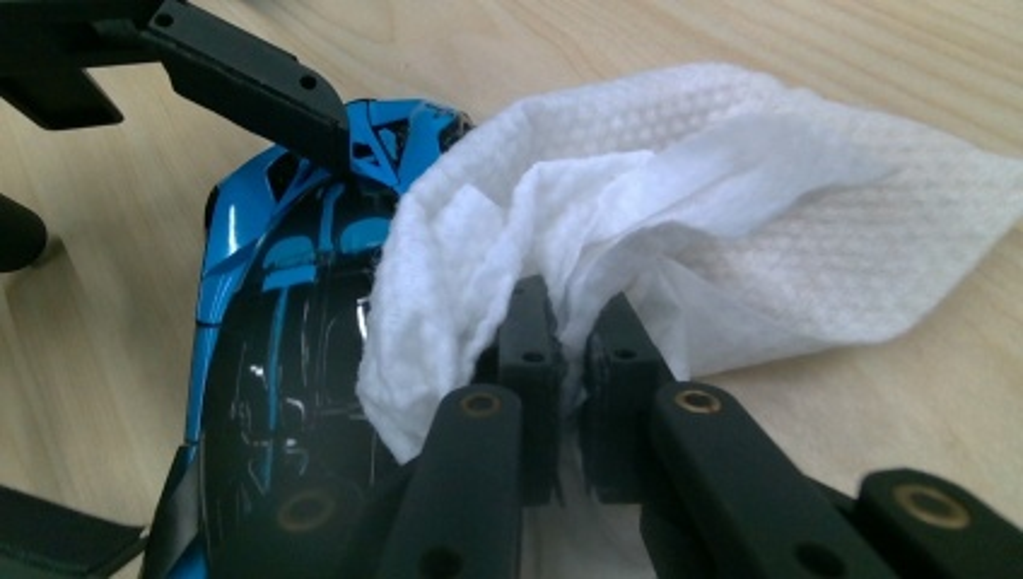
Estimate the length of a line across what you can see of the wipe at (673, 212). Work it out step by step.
True span ≈ 5.6 cm
Edge pixels: (639, 76), (713, 371)
Apparent span = √((713 - 639)² + (371 - 76)²) = 304 px
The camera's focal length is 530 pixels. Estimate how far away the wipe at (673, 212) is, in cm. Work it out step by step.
Distance from the camera = focal length · true span / apparent span = 530 · 5.6 / 304 = 9.8 cm
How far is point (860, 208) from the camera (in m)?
0.090
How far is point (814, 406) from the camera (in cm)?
9.6
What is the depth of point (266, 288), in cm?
9.8
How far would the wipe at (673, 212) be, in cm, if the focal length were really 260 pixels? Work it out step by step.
Distance from the camera = focal length · true span / apparent span = 260 · 5.6 / 304 = 4.8 cm
